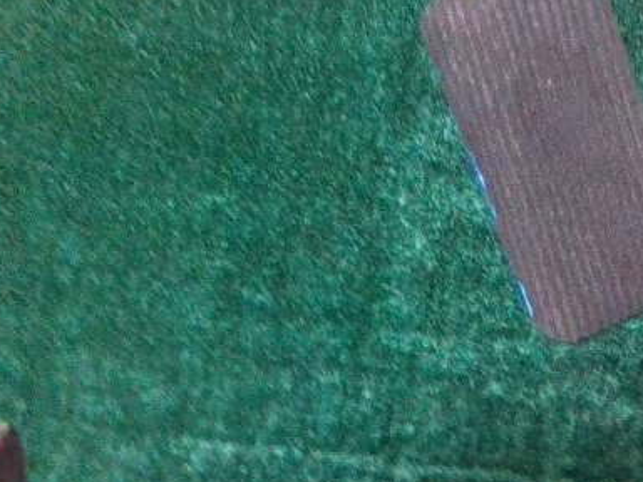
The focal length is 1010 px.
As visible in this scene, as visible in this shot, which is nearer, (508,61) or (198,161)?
(508,61)

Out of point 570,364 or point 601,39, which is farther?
point 570,364

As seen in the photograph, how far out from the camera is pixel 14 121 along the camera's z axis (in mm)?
319

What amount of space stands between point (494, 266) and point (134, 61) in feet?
0.43

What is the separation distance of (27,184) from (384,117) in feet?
0.37

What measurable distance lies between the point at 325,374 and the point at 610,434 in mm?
99

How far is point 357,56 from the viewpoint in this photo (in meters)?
0.32

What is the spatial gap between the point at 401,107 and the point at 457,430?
0.11 metres

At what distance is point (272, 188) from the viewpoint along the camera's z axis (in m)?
0.32

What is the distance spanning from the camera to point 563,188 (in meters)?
0.29

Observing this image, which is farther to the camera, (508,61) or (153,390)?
(153,390)

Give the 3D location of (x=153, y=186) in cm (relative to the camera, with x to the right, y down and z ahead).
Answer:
(-5.3, -1.7, 32.4)

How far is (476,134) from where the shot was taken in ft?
0.97

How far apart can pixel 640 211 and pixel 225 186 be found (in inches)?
5.06

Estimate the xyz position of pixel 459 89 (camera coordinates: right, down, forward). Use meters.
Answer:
(0.040, -0.044, 0.293)

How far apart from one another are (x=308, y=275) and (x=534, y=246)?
0.07 metres

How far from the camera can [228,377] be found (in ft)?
1.10

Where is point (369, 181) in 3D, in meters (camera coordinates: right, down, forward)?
(0.015, -0.019, 0.324)

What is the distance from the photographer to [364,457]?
0.34 metres

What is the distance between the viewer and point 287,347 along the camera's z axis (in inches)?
13.13

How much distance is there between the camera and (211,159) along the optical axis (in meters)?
0.32
